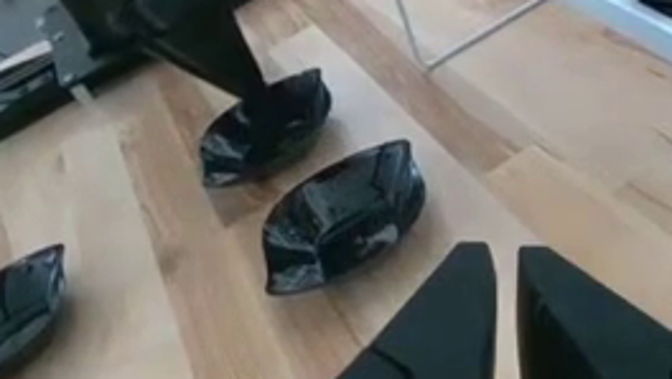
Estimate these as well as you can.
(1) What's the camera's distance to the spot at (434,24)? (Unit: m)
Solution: 0.567 m.
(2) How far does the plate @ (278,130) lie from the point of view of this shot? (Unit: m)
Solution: 0.512 m.
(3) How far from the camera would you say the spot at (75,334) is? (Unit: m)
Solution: 0.481 m.
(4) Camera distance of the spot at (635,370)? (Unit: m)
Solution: 0.069 m.
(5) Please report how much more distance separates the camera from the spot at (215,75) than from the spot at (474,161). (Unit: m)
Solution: 0.071 m.
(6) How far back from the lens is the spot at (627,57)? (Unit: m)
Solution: 0.452 m.
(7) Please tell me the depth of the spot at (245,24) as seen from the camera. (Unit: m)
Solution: 0.692 m.
